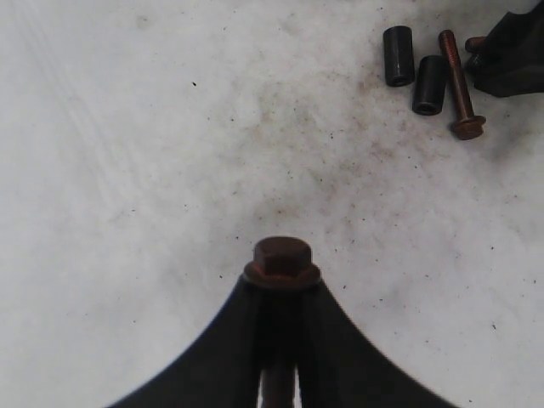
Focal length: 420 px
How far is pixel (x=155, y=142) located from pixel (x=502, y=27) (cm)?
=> 21.1 centimetres
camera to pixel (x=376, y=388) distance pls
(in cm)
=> 6.6 centimetres
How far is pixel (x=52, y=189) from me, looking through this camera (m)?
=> 0.247 metres
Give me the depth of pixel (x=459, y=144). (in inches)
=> 10.6 inches
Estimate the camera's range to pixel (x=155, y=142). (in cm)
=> 25.6 centimetres
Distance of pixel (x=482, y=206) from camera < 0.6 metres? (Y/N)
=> Y
